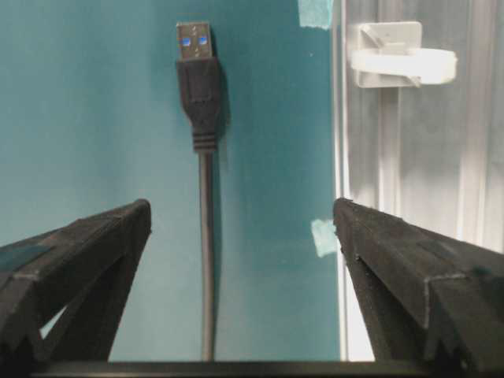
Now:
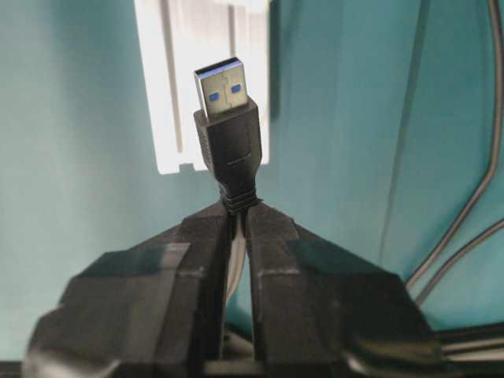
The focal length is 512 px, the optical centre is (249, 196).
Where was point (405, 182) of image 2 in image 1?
out of view
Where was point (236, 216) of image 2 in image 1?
moved
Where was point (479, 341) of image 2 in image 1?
out of view
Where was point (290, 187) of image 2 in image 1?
out of view
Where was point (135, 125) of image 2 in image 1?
out of view
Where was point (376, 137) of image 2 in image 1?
out of view
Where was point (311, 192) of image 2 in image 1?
out of view
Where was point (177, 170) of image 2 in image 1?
out of view
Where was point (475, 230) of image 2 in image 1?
out of view
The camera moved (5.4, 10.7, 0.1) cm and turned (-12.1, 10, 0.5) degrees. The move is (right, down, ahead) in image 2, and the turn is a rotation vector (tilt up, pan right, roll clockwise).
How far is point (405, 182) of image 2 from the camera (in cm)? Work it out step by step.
Match in image 1: out of view, so can't triangulate
Depth by eye ~ 33.1 cm
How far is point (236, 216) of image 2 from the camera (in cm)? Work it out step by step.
Match in image 1: it moved, so can't triangulate
Depth by eye ~ 15.5 cm
